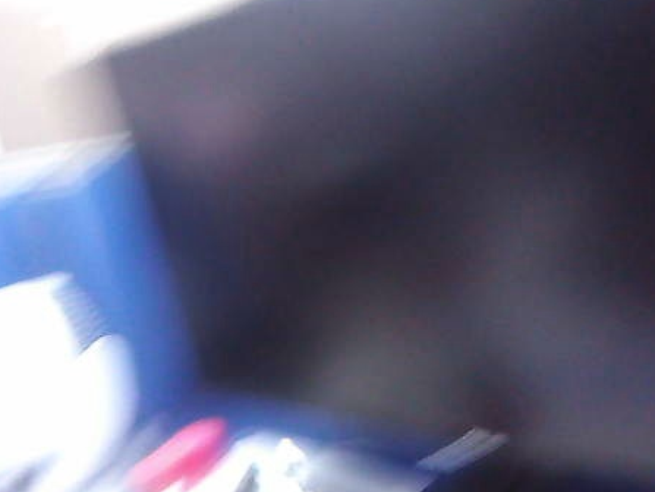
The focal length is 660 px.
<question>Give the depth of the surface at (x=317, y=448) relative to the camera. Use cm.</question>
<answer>77.3</answer>
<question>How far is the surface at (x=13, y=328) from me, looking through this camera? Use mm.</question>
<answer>761</answer>
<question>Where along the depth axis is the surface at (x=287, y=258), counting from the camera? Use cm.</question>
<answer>52.2</answer>
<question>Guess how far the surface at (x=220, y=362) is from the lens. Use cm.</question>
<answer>61.2</answer>
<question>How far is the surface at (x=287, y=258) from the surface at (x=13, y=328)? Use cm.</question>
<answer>40.9</answer>
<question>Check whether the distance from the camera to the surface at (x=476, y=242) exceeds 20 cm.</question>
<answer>yes</answer>
